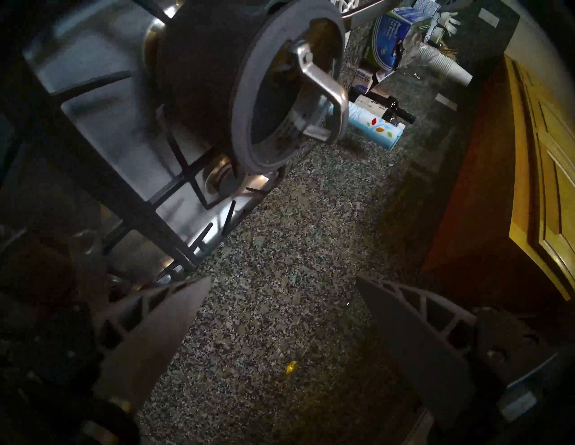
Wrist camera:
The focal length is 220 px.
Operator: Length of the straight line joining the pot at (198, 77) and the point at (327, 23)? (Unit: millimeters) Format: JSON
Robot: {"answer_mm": 103}
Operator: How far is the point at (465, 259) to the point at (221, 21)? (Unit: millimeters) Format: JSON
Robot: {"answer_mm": 544}
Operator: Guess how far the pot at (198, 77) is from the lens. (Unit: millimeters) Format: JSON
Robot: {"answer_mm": 135}
